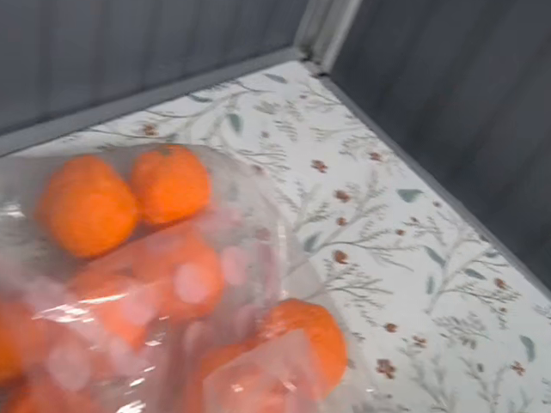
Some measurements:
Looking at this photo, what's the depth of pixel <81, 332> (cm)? Pixel <81, 332> sits about 32.5 cm away.
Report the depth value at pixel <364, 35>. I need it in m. Close to 0.737 m.
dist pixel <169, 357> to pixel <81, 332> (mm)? They're about 66 mm apart.
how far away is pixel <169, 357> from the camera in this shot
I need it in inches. Its depth is about 14.5 in.
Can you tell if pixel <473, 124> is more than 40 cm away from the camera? yep
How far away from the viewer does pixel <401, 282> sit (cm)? Around 53.4 cm.
